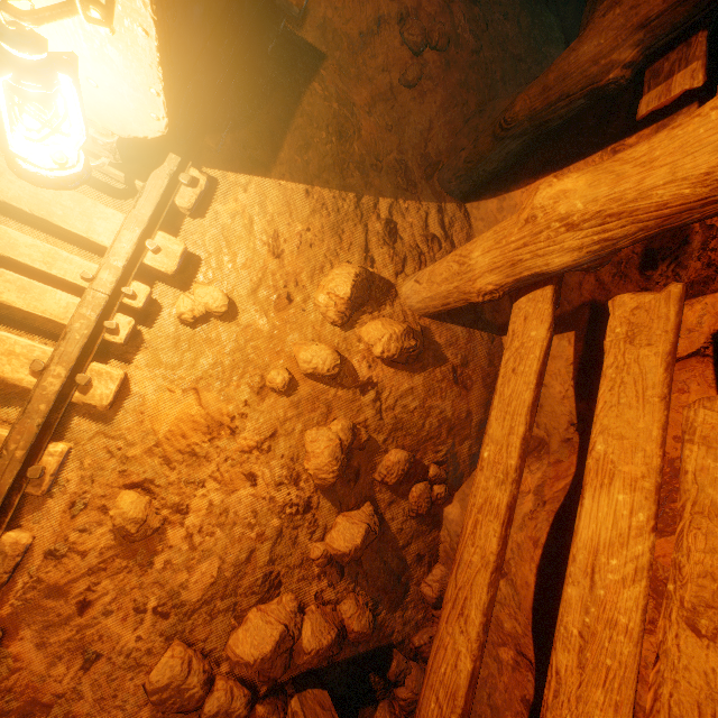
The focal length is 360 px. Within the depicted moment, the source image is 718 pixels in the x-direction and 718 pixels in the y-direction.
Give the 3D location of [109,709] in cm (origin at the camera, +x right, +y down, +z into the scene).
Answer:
(-118, 166, 170)

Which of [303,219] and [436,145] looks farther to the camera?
[436,145]

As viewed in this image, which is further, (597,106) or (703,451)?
(597,106)

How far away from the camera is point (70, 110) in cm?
119

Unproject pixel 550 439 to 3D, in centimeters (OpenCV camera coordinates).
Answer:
(129, 54, 242)

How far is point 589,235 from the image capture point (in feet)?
4.77

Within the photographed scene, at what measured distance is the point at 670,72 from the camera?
1661mm

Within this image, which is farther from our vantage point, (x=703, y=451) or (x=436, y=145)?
(x=436, y=145)

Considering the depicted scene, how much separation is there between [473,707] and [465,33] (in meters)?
5.00

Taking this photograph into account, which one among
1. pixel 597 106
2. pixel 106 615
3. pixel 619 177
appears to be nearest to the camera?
pixel 619 177

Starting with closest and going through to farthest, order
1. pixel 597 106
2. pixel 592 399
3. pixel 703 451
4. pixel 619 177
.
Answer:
pixel 703 451
pixel 619 177
pixel 592 399
pixel 597 106

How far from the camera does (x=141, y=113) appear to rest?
4.25ft

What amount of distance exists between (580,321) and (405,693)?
263 cm

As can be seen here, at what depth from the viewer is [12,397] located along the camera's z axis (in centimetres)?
176

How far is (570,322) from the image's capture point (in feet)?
7.64

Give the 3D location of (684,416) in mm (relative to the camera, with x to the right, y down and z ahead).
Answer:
(1045, 185, 1151)

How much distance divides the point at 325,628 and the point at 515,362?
1.83 m

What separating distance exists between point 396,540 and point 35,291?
2.56 m

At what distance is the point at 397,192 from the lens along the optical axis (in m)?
2.79

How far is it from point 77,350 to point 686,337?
9.60 ft

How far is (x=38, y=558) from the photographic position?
5.56ft

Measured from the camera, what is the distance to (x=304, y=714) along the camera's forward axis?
5.98ft

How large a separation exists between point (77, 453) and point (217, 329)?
940 millimetres
